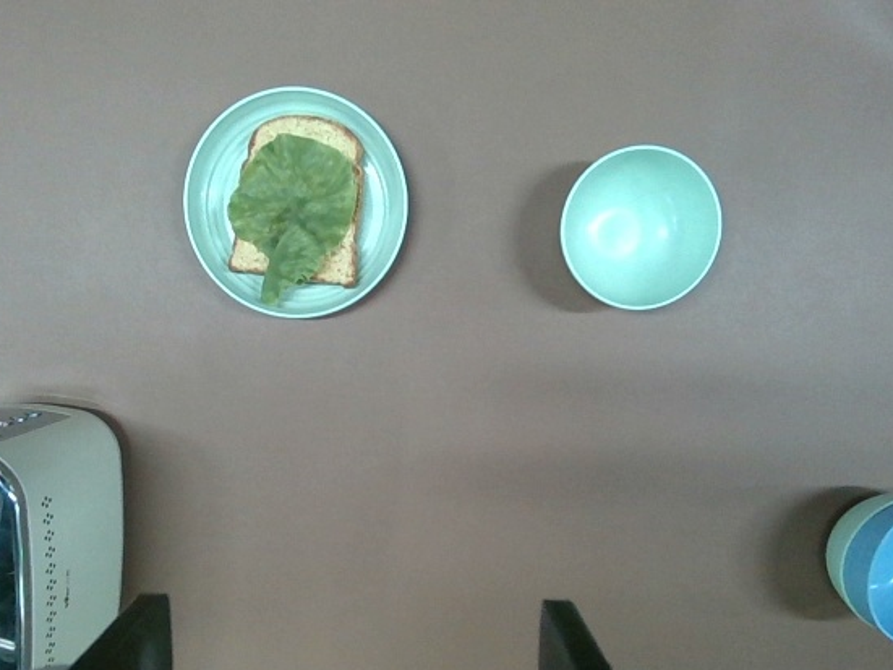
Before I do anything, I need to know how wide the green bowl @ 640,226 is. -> 13.1 centimeters
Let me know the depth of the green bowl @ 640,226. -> 56.6 centimeters
